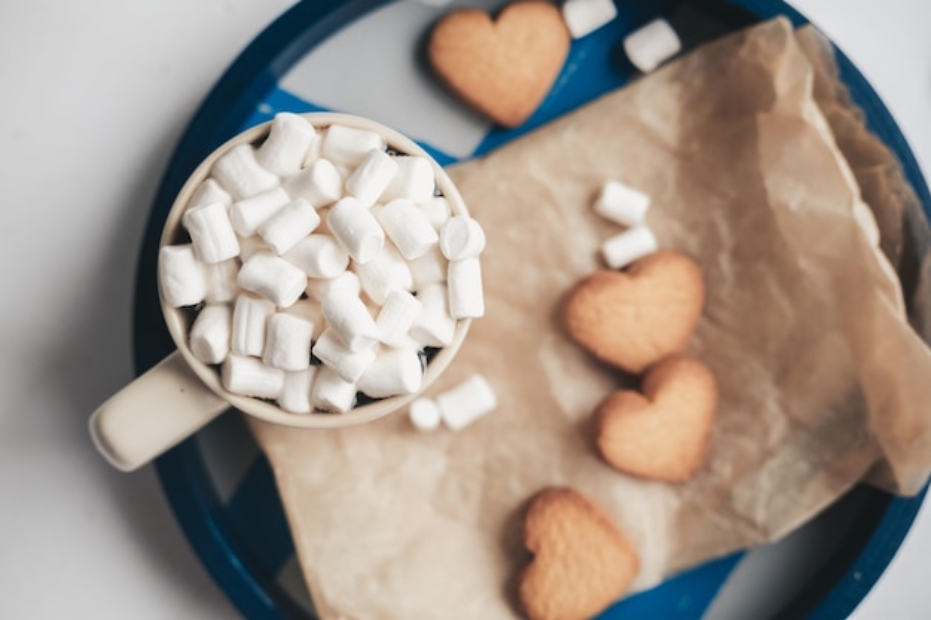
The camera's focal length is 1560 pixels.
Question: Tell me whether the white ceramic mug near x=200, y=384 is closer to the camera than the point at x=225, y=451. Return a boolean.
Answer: True

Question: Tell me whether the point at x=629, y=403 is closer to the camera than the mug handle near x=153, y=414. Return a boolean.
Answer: False

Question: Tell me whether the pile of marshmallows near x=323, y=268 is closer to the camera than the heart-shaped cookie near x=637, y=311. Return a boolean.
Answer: True

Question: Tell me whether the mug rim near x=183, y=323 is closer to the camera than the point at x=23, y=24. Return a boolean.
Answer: True

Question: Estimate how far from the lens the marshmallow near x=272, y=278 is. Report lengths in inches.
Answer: 16.4 inches.

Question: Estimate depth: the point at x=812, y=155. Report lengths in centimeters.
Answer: 48.4 centimeters.

